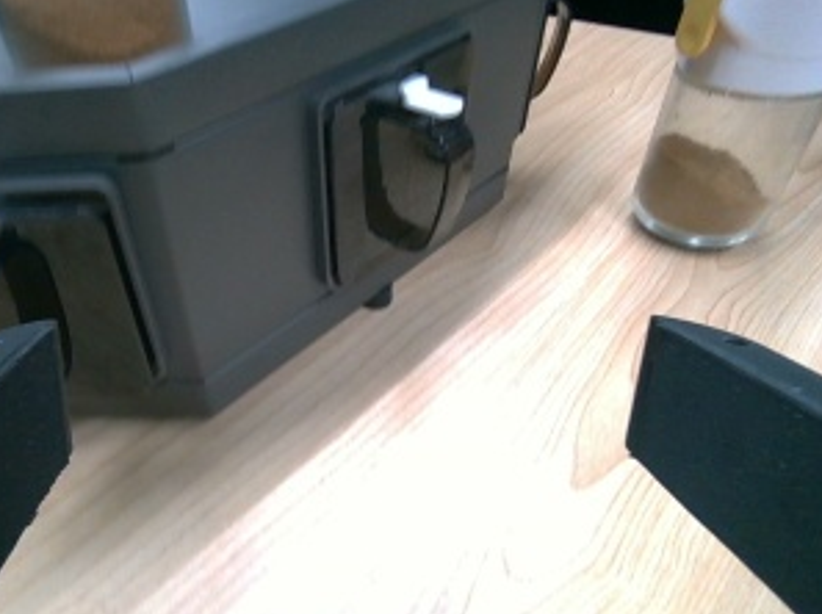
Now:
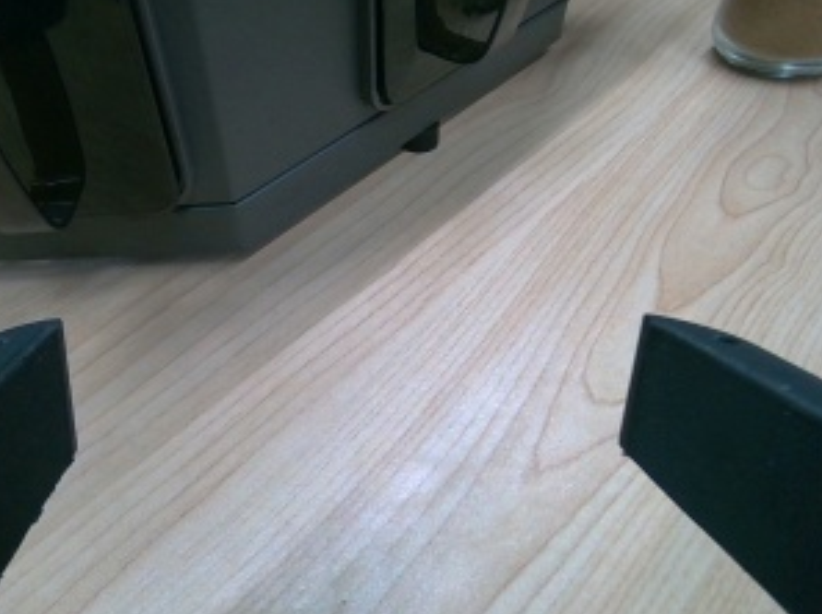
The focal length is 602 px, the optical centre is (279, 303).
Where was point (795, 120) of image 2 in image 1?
[700, 290]
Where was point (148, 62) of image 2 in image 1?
[131, 283]
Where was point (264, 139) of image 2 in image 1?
[231, 326]
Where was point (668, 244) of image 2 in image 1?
[586, 416]
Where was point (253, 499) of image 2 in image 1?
out of view
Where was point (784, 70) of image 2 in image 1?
[691, 243]
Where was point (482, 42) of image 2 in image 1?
[427, 230]
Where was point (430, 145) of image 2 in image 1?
[384, 302]
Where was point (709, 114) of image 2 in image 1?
[629, 280]
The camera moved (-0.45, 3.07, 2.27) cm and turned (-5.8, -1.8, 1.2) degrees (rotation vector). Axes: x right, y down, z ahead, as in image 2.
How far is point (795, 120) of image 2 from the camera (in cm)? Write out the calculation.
Match in image 1: (700, 290)
Lens distortion: small
With the camera's turn undone = (700, 290) rotated by (5.8, 1.8, -1.2) degrees = (731, 218)
Shift in y = 218 - 120 = 98 px
Pixels from centre = 218 - 303 = -85 px
Depth = (focal length · move down - pixels from centre · move ahead) / shift = (602 · 3.07 - (-85) · 2.27) / 98 = (1848.14 - (-192.95)) / 98 = 2041.09 / 98 = 20.8 cm
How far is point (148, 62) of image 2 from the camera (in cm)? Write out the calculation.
Match in image 1: (131, 283)
Lens distortion: small
With the camera's turn undone = (131, 283) rotated by (5.8, 1.8, -1.2) degrees = (149, 225)
Shift in y = 225 - 62 = 163 px
Pixels from centre = 225 - 303 = -78 px
Depth = (focal length · move down - pixels from centre · move ahead) / shift = (602 · 3.07 - (-78) · 2.27) / 163 = (1848.14 - (-177.06)) / 163 = 2025.2 / 163 = 12.4 cm
